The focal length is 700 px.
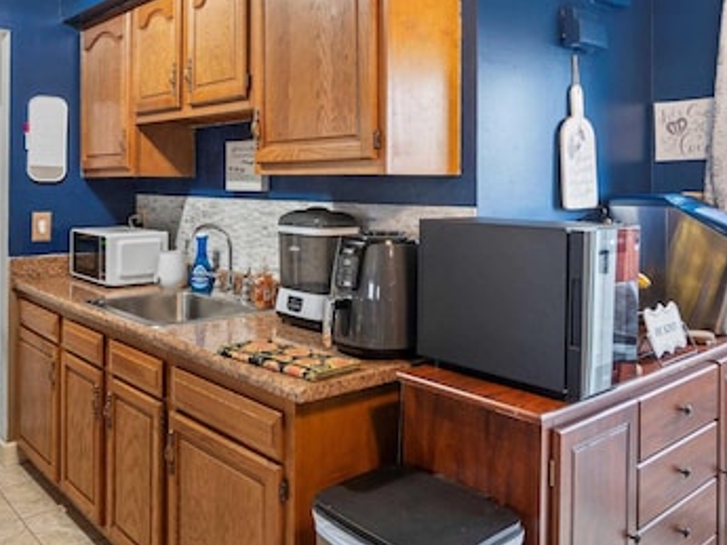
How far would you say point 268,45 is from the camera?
85.2 inches

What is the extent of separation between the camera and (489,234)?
175 centimetres

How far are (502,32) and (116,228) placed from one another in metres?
2.23

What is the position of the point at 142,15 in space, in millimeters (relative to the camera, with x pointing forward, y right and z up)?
(2828, -957, 1112)

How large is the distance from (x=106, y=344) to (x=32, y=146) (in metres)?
1.38

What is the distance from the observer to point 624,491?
6.10 feet

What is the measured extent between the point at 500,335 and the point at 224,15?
1.47m

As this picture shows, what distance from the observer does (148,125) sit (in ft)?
9.88

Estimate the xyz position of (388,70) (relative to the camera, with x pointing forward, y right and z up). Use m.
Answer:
(1.84, 0.07, 0.55)

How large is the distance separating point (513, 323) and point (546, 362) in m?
0.12

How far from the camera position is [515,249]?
5.60 feet

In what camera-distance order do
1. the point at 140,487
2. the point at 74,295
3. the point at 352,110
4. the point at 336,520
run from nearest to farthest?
the point at 336,520
the point at 352,110
the point at 140,487
the point at 74,295

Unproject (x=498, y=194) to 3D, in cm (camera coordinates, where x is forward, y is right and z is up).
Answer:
(211, 40, 24)

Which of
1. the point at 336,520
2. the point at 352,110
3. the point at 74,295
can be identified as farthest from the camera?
the point at 74,295

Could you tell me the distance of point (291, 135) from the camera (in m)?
2.13

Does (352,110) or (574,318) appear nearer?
(574,318)

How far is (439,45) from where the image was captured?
1961mm

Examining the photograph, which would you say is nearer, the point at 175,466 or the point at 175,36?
the point at 175,466

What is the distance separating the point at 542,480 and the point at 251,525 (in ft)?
2.44

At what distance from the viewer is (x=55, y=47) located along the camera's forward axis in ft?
10.9

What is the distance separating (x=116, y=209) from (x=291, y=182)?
1379mm

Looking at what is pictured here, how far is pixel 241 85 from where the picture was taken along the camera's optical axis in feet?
7.56

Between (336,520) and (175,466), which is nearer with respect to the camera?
(336,520)
